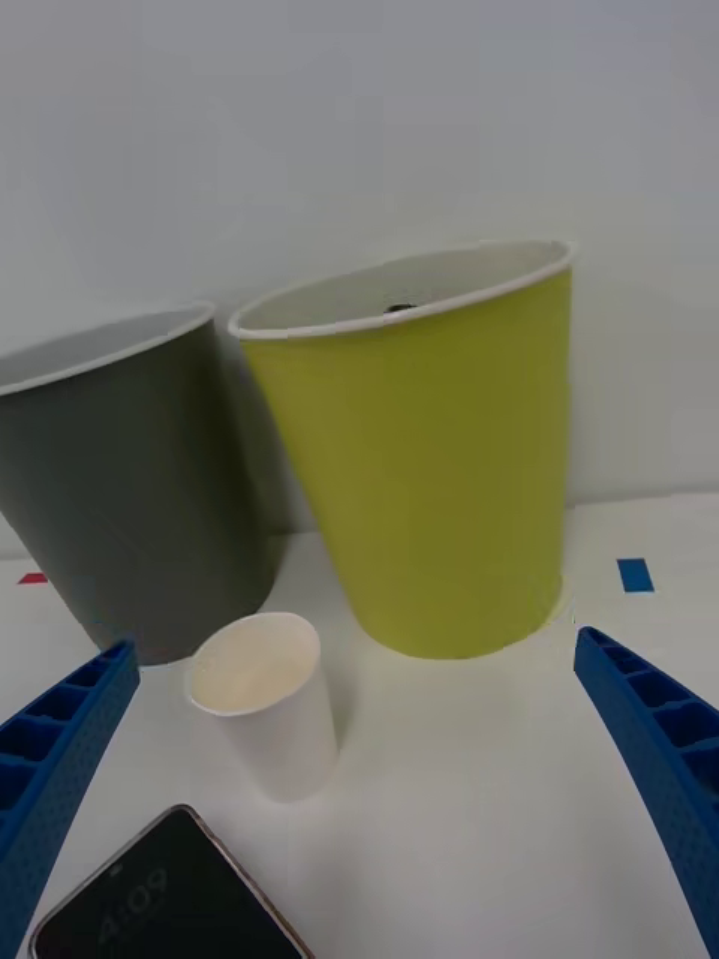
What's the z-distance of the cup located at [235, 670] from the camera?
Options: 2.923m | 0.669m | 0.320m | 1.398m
0.320m
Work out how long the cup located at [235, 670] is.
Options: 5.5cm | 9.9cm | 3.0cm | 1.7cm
9.9cm
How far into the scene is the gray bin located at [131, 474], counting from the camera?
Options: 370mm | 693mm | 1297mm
370mm
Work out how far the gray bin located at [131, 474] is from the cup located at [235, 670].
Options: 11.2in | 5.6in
5.6in
